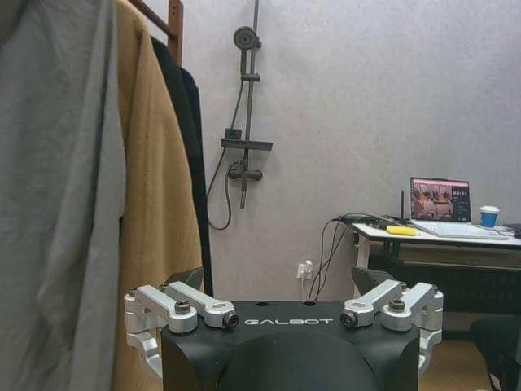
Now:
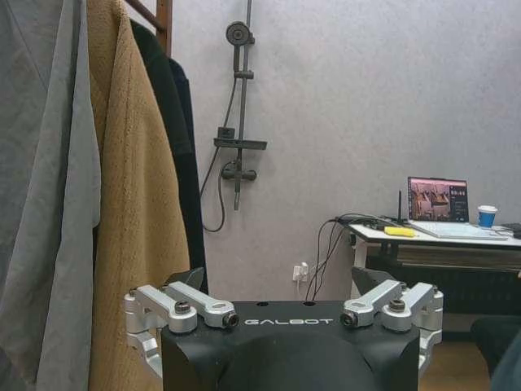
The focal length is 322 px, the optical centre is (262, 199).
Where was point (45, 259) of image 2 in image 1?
[81, 243]
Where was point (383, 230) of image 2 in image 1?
[385, 228]
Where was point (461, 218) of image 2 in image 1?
[464, 218]
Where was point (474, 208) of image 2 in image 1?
[476, 208]
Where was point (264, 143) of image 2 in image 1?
[270, 144]
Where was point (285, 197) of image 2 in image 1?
[290, 196]
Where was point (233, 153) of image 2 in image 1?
[239, 153]
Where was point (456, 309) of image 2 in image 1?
[456, 309]
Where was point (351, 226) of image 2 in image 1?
[354, 225]
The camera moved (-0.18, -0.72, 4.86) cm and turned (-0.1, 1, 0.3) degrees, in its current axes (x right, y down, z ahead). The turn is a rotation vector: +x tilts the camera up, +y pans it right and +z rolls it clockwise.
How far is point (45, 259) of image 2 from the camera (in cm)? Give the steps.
Same point in image 1: (81, 243)
Lens distortion: small
Without the rotation = (81, 243) rotated by (0.1, -1, -0.3) degrees = (74, 244)
Shift in x = 74 - 45 = 29 px
Pixels from centre = 74 - 262 = -188 px
Depth = (focal length · move right - pixels from centre · move ahead) / shift = (322 · (-0.18) - (-188) · 4.86) / 29 = (-57.96 - (-913.68)) / 29 = 855.72 / 29 = 29.5 cm
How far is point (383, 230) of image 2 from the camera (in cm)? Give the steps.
Same point in image 1: (385, 228)
Lens distortion: small
Without the rotation = (385, 228) rotated by (0.1, -1, -0.3) degrees = (379, 227)
Shift in x = 379 - 383 = -4 px, too small to triangulate
Depth ≈ 146.4 cm
